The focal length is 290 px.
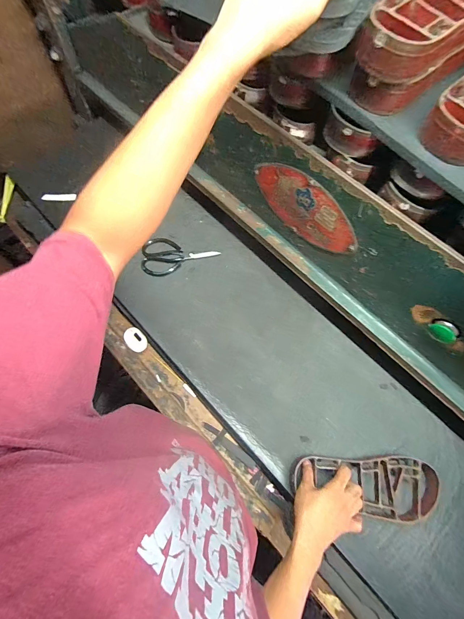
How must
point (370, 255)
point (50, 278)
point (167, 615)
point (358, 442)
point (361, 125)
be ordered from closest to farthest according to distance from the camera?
point (167, 615) < point (50, 278) < point (361, 125) < point (370, 255) < point (358, 442)

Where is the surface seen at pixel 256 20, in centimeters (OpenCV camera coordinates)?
(2.2, -26.6, 26.2)

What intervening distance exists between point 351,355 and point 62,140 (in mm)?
1215

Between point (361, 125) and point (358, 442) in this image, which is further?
point (358, 442)

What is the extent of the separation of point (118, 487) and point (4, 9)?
3.899ft

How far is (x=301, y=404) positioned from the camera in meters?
0.603

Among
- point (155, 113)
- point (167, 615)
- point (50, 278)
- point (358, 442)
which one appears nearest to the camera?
point (167, 615)

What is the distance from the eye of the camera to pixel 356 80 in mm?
358

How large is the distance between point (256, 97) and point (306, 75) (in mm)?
112

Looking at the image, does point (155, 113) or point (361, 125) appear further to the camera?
point (361, 125)

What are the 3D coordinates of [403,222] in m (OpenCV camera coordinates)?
(0.239, -0.122, 0.398)

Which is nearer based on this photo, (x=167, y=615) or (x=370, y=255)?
(x=167, y=615)

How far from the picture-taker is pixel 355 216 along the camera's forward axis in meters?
0.452

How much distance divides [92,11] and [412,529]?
4.381 feet

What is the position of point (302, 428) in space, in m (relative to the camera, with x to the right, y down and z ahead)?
(0.143, 0.243, 0.583)

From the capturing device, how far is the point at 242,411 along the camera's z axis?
58.9 cm

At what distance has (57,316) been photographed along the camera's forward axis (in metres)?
0.241

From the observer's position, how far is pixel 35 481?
0.189 metres

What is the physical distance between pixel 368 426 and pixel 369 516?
0.505ft

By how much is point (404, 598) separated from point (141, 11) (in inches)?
46.90

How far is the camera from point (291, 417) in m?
0.592

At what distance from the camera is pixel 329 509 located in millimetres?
458

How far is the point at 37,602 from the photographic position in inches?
5.94
